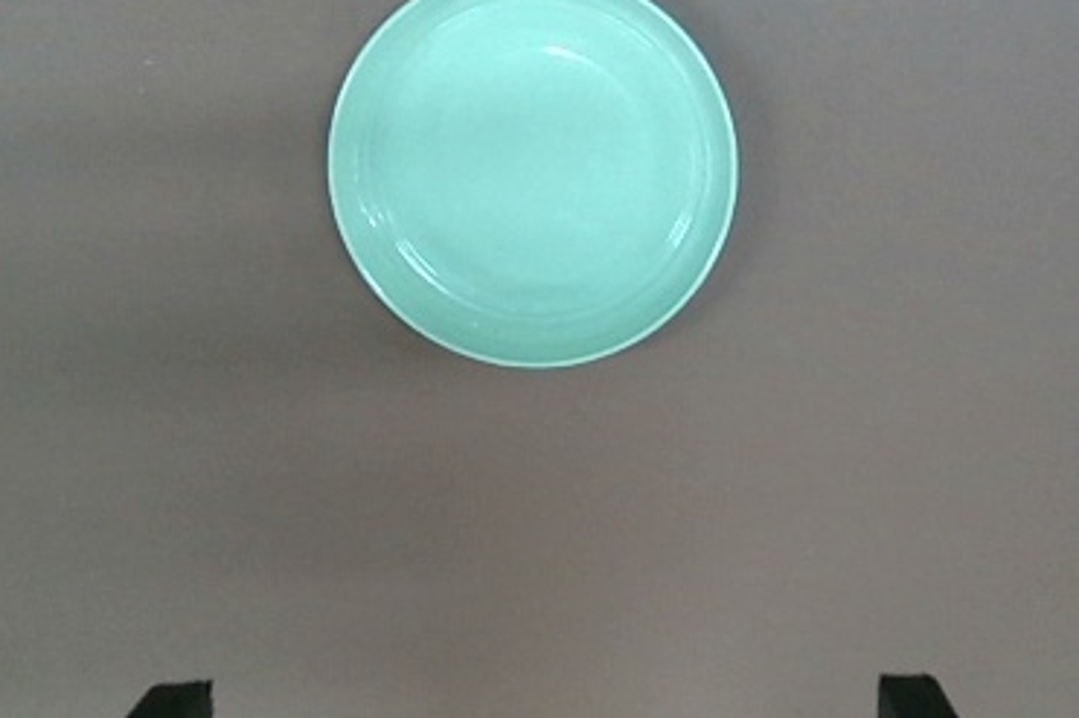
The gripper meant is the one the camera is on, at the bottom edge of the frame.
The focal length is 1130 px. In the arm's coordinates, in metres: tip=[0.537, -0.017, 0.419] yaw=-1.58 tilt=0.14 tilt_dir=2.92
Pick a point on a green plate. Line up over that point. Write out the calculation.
Green plate: at (533, 138)
Going straight down, the gripper lands at: (613, 203)
Error right in the image ≈ -0.038 m
Error up in the image ≈ 0.033 m
Image right, in the arm's axes = (cos(yaw), sin(yaw)) = (cos(-1.58), sin(-1.58)) = (-0.009, -1.000)
Image up, in the arm's axes = (-sin(yaw), cos(yaw)) = (1.000, -0.009)
Move = error right * image right + error up * image up = -0.038 * (-0.009, -1.000) + 0.033 * (1.000, -0.009) = (0.033, 0.038) m
New position = tip + move = (0.537, -0.017) + (0.033, 0.038) = (0.570, 0.021) m
Distance to move = sqrt(0.033^2 + 0.038^2) = 0.050 m
Lined up to begin with (within 0.02 m)? 0.050 >= 0.02, so no
